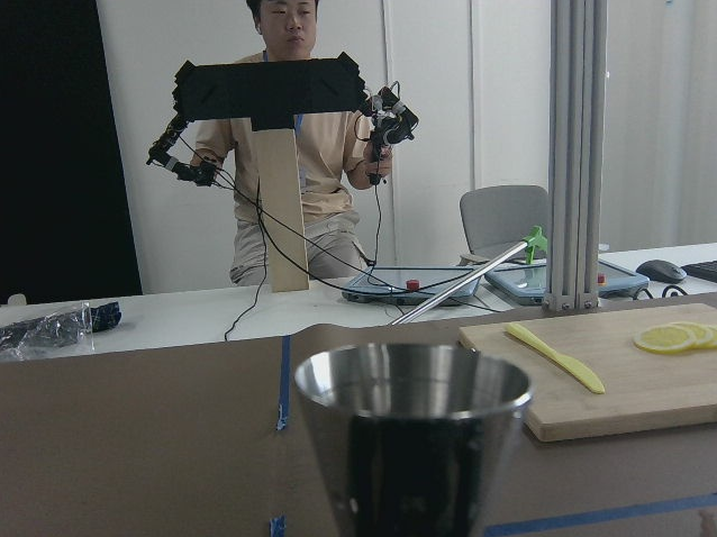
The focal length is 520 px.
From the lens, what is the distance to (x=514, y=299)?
1105 mm

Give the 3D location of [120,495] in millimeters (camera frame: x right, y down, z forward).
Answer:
(-179, 172, 393)

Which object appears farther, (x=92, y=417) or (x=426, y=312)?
(x=426, y=312)

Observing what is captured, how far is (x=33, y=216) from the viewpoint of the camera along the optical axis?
7.559 ft

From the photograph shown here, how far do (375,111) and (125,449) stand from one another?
103.3 cm

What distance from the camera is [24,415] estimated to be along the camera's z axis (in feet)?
1.729

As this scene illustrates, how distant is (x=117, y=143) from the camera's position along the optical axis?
91.24 inches

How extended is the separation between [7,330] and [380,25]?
210.4cm

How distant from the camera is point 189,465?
0.427 metres

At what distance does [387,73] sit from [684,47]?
53.12 inches

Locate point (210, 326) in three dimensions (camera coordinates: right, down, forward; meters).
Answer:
(-0.308, 0.121, 1.089)

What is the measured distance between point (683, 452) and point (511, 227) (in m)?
1.953

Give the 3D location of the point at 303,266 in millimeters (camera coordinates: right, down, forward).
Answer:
(-136, -4, 1307)

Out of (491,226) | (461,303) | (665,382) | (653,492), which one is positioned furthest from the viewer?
(491,226)

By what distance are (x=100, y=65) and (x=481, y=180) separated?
1844 mm

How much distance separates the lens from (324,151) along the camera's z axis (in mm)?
1697

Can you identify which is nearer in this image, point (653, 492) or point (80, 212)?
point (653, 492)

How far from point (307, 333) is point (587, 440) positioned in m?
0.379

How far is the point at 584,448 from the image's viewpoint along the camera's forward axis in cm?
41.4

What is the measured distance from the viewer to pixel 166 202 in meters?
2.464

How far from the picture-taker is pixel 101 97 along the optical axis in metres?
2.267

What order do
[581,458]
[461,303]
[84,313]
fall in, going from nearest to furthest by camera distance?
[581,458]
[84,313]
[461,303]

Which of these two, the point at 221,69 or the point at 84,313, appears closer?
the point at 84,313
